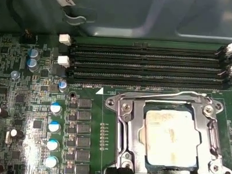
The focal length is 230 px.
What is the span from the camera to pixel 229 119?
0.202 metres

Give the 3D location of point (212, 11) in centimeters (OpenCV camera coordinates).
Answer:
(7.5, -5.9, 18.4)

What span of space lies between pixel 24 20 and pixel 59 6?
0.116 feet

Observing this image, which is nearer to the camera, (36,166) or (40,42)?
(36,166)

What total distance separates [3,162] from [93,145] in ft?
0.228

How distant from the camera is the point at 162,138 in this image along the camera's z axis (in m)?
0.182

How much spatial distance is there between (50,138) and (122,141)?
5.7cm

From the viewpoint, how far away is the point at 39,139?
177mm

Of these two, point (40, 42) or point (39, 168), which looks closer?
point (39, 168)

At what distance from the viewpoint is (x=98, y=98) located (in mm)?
194

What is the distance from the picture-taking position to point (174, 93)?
203 millimetres

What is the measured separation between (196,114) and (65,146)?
0.109 meters

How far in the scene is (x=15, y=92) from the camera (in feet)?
0.613

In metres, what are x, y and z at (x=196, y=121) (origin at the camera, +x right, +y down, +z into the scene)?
(0.065, 0.028, 0.190)

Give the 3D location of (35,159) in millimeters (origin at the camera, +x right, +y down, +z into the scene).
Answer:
(-62, 55, 172)

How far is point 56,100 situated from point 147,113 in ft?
0.246

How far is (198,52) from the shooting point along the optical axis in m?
0.216

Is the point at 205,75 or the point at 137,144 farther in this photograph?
the point at 205,75

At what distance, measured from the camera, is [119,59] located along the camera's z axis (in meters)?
0.204

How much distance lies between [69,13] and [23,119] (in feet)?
0.307

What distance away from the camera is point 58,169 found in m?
0.172
